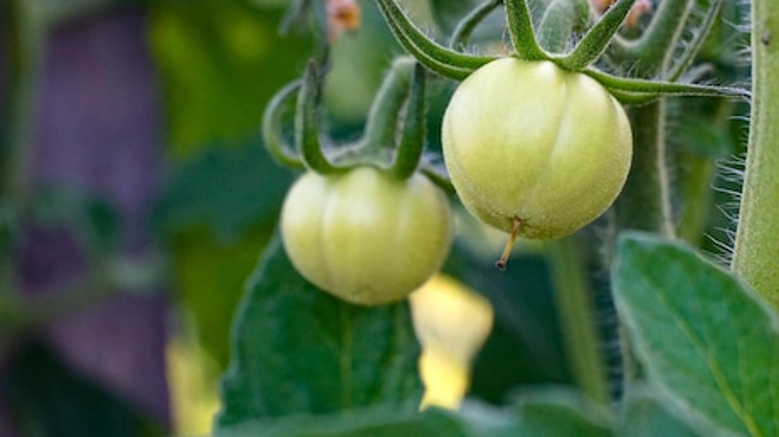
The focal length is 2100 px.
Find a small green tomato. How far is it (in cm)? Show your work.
Pixel: (535, 147)
Endpoints: (446, 110), (621, 185)
Apparent size = √((621 - 446)² + (185 - 110)²) = 190 px
True size ≈ 2.5 cm
Depth = focal length · true size / apparent size = 2100 · 2.5 / 190 = 27.6 cm
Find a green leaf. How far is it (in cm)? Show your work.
Pixel: (315, 350)
Endpoints: (234, 340), (416, 363)
Apparent size = √((416 - 234)² + (363 - 340)²) = 183 px
True size ≈ 2.9 cm
Depth = focal length · true size / apparent size = 2100 · 2.9 / 183 = 33.3 cm
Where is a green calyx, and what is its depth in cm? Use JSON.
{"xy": [527, 37], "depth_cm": 27.5}
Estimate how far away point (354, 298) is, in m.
0.324
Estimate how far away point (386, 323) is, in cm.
33.0
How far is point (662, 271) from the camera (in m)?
0.257
